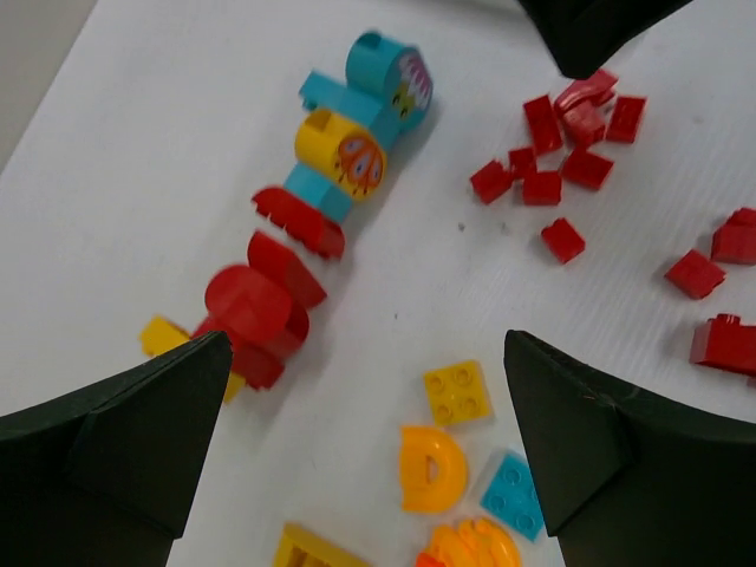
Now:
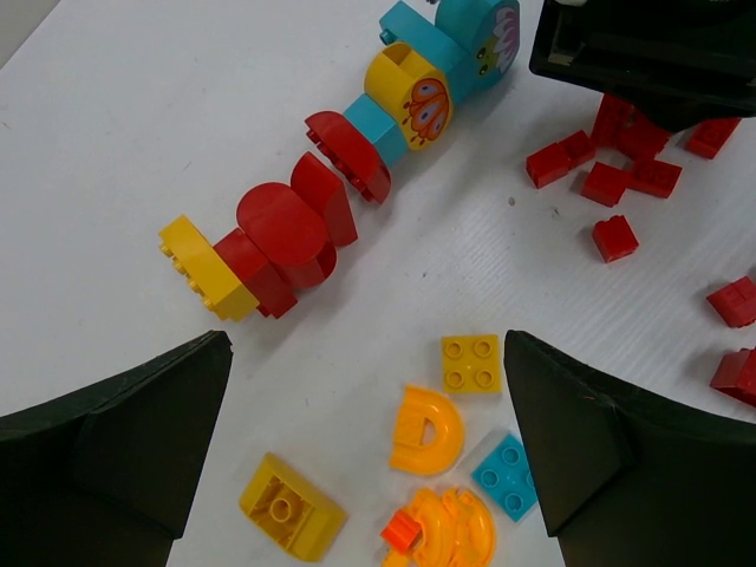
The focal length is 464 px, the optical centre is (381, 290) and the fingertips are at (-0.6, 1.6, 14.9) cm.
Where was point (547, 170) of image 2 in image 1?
[489, 188]
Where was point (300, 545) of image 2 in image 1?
out of view
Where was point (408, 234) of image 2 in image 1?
[372, 281]
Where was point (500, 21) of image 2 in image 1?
[404, 69]
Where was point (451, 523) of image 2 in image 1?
[473, 556]
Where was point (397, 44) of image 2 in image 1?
[317, 111]
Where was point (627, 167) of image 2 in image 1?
[561, 169]
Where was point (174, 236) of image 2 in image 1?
[152, 337]
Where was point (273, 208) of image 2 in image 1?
[237, 290]
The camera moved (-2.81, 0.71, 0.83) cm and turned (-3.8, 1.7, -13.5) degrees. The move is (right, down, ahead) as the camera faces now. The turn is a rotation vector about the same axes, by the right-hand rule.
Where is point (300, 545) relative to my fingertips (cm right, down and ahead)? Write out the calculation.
Match in image 1: out of view, so can't triangulate
Depth ≈ 25.9 cm
Right of the camera ≈ -4.6 cm
Down from the camera ≈ 14.4 cm
Offset = (right, down, depth) - fingertips = (-4.6, 14.4, 25.9) - (-0.6, 1.6, 14.9) = (-4.0, 12.8, 11.0) cm
Between the fingers? no
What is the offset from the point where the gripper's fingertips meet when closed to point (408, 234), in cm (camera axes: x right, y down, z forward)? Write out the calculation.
Match in image 1: (372, 281)
Lens distortion: small
Without the rotation = (372, 281) rotated by (3.8, -1.7, 13.5) degrees = (364, 247)
Disparity in x = 364 - 408 = -44 px
Pixels from centre = 364 - 381 = -17 px
Depth = (focal length · move right - pixels from centre · move ahead) / disparity = (464 · (-2.81) - (-17) · 0.83) / (-44) = (-1303.84 - (-14.11)) / (-44) = -1289.73 / (-44) = 29.3 cm
Right of the camera = (x - centre x) · depth / focal length = (408 - 381) · 29.3 / 464 = 1.7 cm
Down from the camera = (y - centre y) · depth / focal length = (234 - 290) · 29.3 / 464 = -3.5 cm
Offset = (right, down, depth) - fingertips = (1.7, -3.5, 29.3) - (-0.6, 1.6, 14.9) = (2.3, -5.1, 14.4) cm
Between the fingers? no
